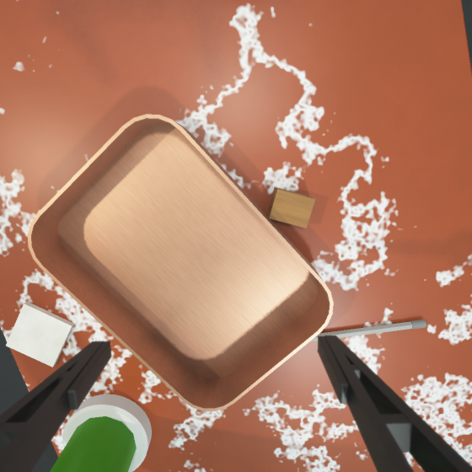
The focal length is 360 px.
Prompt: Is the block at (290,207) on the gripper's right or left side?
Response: right

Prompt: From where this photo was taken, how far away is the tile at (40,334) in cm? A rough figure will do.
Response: 37

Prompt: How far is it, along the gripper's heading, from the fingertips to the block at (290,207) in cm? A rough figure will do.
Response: 20

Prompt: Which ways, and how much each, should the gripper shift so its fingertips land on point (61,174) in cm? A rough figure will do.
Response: left: 16, up: 5, forward: 22

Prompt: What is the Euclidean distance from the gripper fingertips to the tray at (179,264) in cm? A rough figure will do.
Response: 23

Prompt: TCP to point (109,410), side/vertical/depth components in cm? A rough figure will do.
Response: left: 12, down: 18, forward: 21

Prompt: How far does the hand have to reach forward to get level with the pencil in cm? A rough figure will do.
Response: 22

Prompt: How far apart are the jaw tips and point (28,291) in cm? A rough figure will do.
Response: 31

